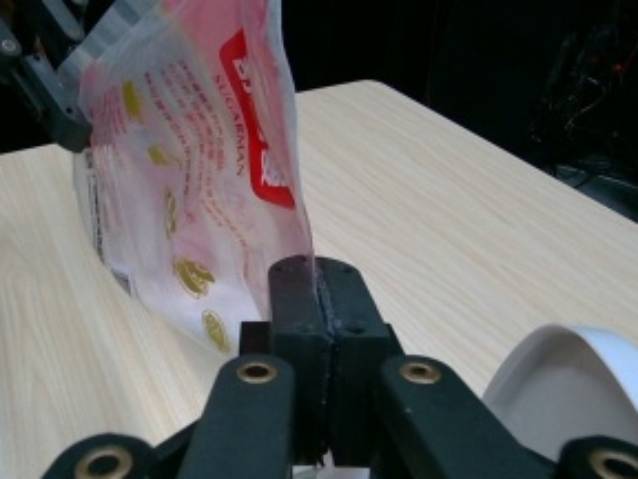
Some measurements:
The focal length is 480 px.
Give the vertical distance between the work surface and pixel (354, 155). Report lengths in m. 0.000
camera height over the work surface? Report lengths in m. 0.267
